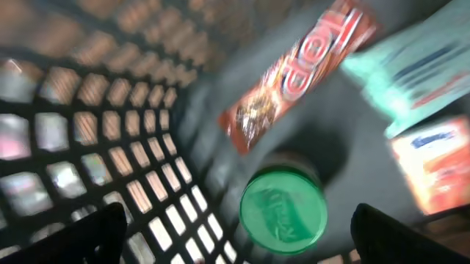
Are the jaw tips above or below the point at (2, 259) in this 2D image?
Above.
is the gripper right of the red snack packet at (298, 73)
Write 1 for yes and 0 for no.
0
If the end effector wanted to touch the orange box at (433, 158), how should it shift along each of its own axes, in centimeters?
Right: 16.7 cm, down: 3.6 cm, forward: 9.9 cm.
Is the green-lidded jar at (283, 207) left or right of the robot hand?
Right.
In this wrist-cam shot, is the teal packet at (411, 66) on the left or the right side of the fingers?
Right.
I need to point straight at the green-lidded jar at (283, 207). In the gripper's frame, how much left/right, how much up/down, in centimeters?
Right: 3.5 cm, down: 5.5 cm.
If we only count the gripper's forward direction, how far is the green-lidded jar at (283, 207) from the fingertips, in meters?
0.063 m.
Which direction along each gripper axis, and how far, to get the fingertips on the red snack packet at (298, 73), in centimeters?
Right: 5.8 cm, up: 2.3 cm, forward: 15.4 cm.
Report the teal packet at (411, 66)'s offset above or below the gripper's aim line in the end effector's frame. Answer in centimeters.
Up: 3.5 cm.
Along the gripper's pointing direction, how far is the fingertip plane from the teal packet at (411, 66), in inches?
5.2 in.
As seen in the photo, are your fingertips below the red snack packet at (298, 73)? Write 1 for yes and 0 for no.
1.
